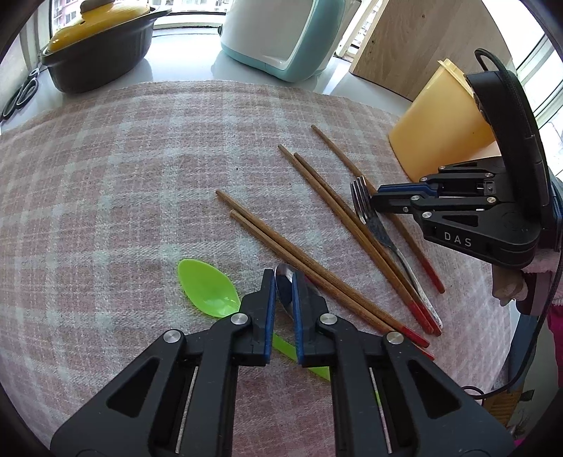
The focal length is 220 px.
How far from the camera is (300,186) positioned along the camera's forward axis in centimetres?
16.8

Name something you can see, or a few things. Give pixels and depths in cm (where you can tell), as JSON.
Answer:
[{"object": "green plastic spoon", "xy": [207, 288], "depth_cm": 11.1}, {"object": "pink checked cloth", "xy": [122, 183], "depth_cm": 12.1}, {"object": "yellow lid", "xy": [101, 20]}]

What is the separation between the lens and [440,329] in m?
0.15

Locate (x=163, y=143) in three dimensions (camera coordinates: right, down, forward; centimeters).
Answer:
(-9.3, -6.2, 14.4)

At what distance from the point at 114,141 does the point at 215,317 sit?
158 millimetres

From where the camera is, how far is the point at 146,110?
150mm

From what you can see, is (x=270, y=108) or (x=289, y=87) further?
(x=289, y=87)

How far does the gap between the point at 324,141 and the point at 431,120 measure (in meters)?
0.13

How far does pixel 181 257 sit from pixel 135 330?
0.180 feet

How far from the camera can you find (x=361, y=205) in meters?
0.17

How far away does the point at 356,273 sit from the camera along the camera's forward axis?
153mm

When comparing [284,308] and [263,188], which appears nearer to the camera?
[284,308]

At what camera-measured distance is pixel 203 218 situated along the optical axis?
0.13 metres

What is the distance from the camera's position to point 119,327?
88mm

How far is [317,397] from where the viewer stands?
106 mm

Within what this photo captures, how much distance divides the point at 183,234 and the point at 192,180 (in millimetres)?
40

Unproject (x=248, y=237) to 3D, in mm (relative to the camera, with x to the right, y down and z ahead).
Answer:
(-21, 10, 138)
